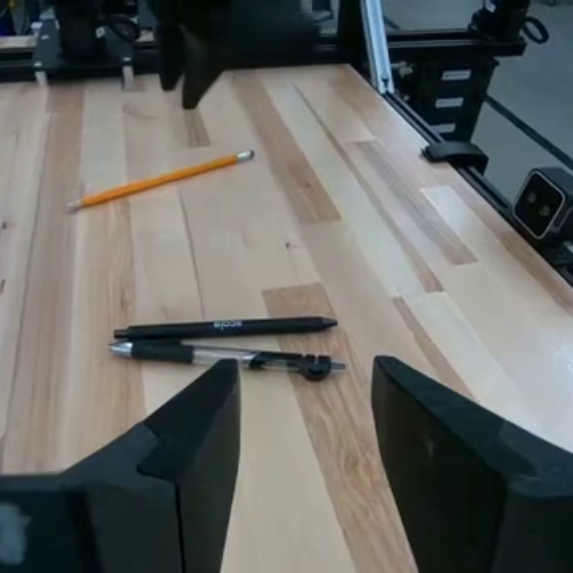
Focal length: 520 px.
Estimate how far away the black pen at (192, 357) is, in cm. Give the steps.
Physical size ~ 14.6 cm
Opposite edges: (111, 350), (344, 370)
Apparent size = sqrt((344 - 111)**2 + (370 - 350)**2) = 234 px
Distance from the camera = focal length * physical size / apparent size = 520 * 14.6 / 234 = 32.4 cm
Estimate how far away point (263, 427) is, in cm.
29.1
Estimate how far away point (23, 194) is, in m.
0.456
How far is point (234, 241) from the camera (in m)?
0.418
